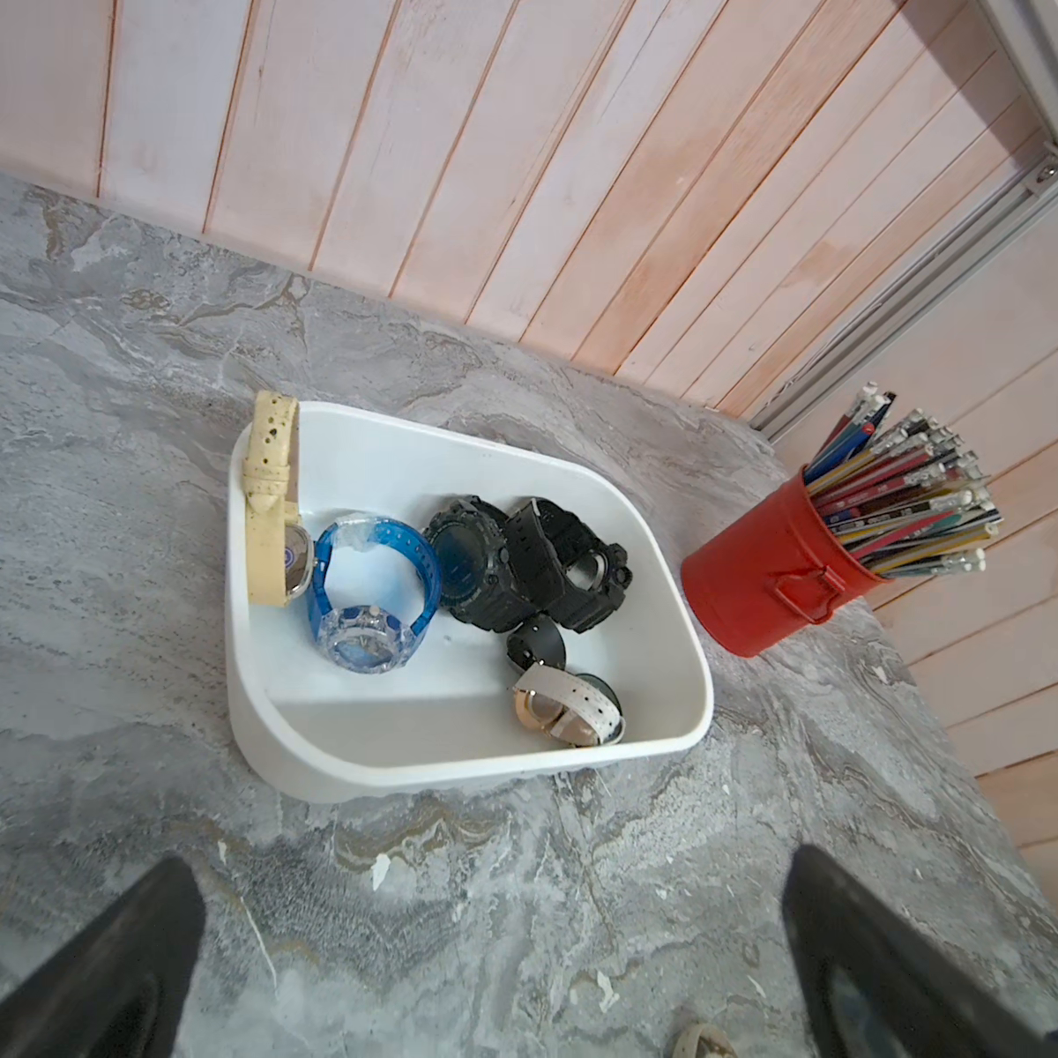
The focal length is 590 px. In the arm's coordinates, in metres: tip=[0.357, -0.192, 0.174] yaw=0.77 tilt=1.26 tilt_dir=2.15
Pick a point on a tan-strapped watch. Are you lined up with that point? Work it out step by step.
Tan-strapped watch: at (279, 545)
Spot straight below the gripper: (250, 1001)
Offset right in the picture ≈ -0.037 m (as if seen from straight overhead; perspective puts the point's pixel right of the landing spot)
Offset up in the picture ≈ 0.125 m
Picture right, in the arm's axes = (cos(yaw), sin(yaw)) = (cos(0.77), sin(0.77)) = (0.718, 0.696)
Picture up, in the arm's axes = (-sin(yaw), cos(yaw)) = (-0.696, 0.718)
Move = offset right · picture right + offset up · picture up = -0.037 · (0.718, 0.696) + 0.125 · (-0.696, 0.718) = (-0.114, 0.064) m
Target = tip + move = (0.357, -0.192) + (-0.114, 0.064) = (0.243, -0.128) m
Length of the move = √((-0.114)² + 0.064²) = 0.131 m
Lined up (within 0.02 m)? 0.131 ≥ 0.02, so no
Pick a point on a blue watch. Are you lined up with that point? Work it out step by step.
Blue watch: at (361, 637)
Spot straight below the gripper: (250, 1001)
Offset right in the picture ≈ 0.007 m
Offset up in the picture ≈ 0.116 m
Picture right, in the arm's axes = (cos(yaw), sin(yaw)) = (cos(0.77), sin(0.77)) = (0.718, 0.696)
Picture up, in the arm's axes = (-sin(yaw), cos(yaw)) = (-0.696, 0.718)
Move = offset right · picture right + offset up · picture up = 0.007 · (0.718, 0.696) + 0.116 · (-0.696, 0.718) = (-0.076, 0.088) m
Target = tip + move = (0.357, -0.192) + (-0.076, 0.088) = (0.281, -0.104) m
Length of the move = √((-0.076)² + 0.088²) = 0.116 m
Lined up (within 0.02 m)? 0.116 ≥ 0.02, so no
